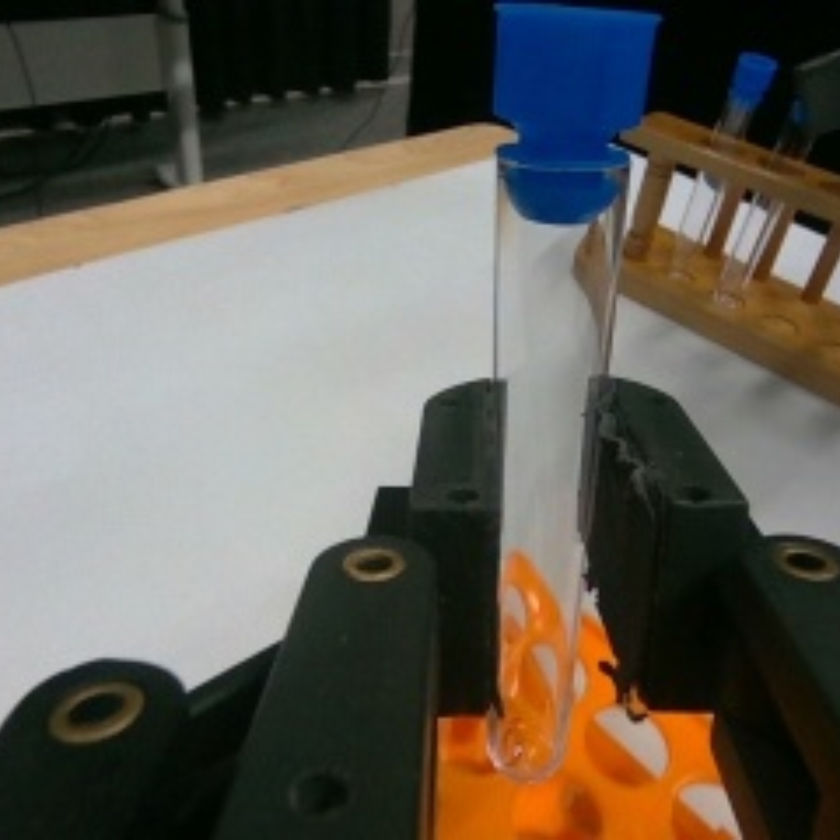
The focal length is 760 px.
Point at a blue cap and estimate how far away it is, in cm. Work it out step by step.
Pixel: (572, 61)
Opposite edges: (493, 108), (640, 121)
Span in pixels = sqrt((640 - 493)^2 + (121 - 108)^2) = 148 px
Physical span: about 1.3 cm
Depth = focal length * physical span / span in pixels = 760 * 1.3 / 148 = 6.7 cm
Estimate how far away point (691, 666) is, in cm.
8.0
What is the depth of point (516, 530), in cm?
8.5
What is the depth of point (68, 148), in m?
1.927
